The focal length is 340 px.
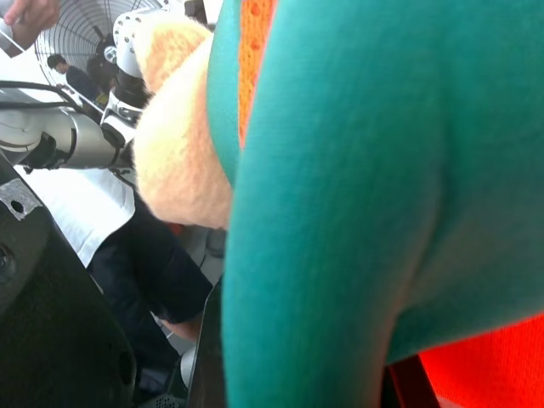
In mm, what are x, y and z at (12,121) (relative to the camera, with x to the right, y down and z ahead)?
(-218, -70, 283)

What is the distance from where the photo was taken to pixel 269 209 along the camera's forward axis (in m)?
0.05

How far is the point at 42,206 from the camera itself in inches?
5.82

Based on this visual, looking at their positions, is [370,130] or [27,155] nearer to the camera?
[370,130]

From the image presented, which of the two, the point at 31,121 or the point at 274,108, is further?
the point at 31,121

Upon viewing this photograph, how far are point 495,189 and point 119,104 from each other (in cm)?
41.3

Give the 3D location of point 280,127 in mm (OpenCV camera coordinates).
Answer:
(2, -11, 49)

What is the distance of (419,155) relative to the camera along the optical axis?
0.05 meters

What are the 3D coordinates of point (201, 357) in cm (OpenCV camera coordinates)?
(-1.3, 3.0, 6.5)

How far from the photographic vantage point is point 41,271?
13.9cm

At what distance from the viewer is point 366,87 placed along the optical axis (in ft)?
0.15

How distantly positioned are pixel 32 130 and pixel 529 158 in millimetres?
356

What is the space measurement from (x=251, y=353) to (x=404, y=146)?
3.8cm

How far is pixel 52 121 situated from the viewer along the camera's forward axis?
12.36 inches

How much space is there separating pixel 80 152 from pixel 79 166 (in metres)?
0.03

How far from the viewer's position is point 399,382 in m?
0.06

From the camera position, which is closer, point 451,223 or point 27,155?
point 451,223

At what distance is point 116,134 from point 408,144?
1.343 feet

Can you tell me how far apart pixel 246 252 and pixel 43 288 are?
0.422ft

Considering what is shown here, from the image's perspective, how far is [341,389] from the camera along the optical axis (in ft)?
0.17

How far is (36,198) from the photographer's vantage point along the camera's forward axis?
146mm
